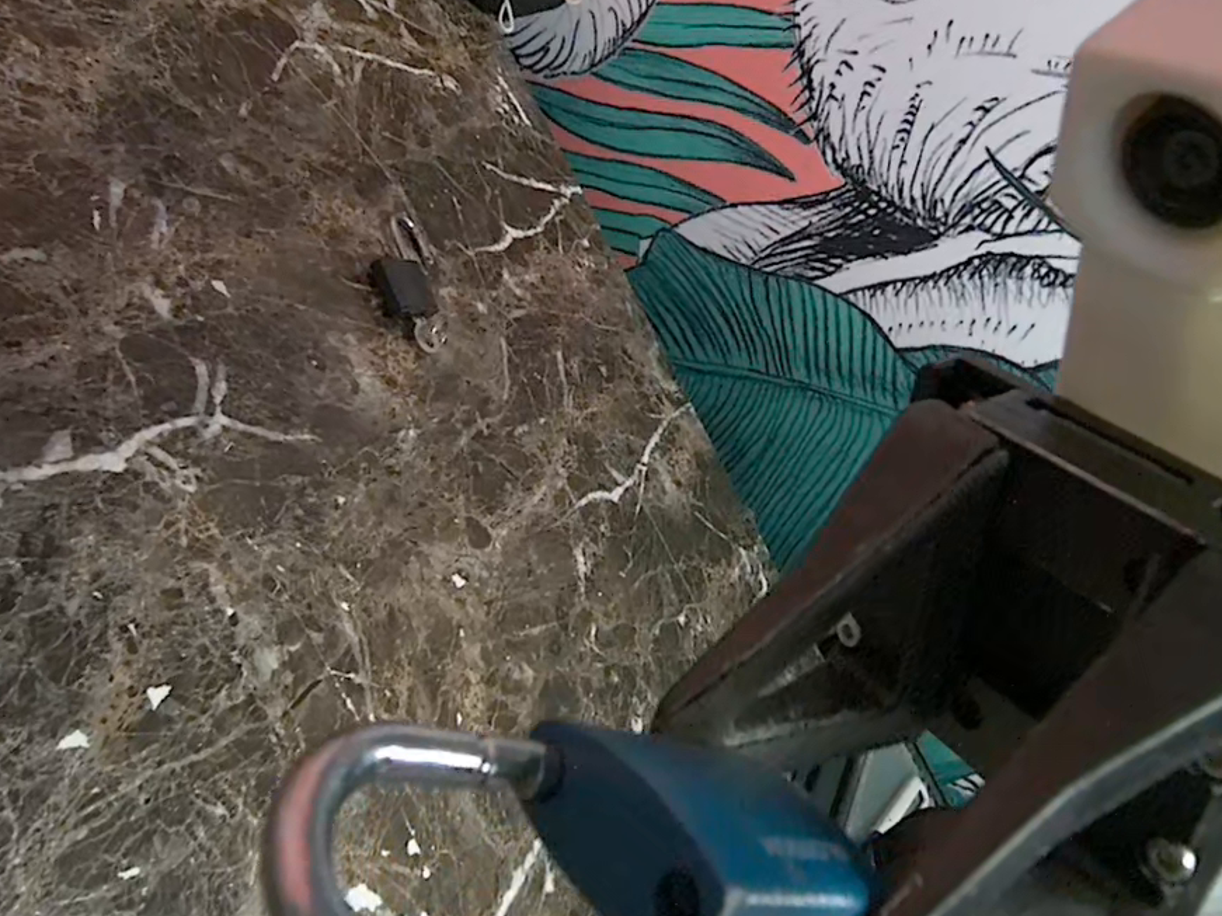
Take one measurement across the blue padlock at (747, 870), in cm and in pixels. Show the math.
True size ≈ 4.1 cm
Edge pixels: (538, 831), (868, 893)
Apparent size = √((868 − 538)² + (893 − 831)²) = 336 px
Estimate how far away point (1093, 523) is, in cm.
16.1
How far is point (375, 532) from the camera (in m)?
0.41
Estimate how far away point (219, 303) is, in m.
0.40
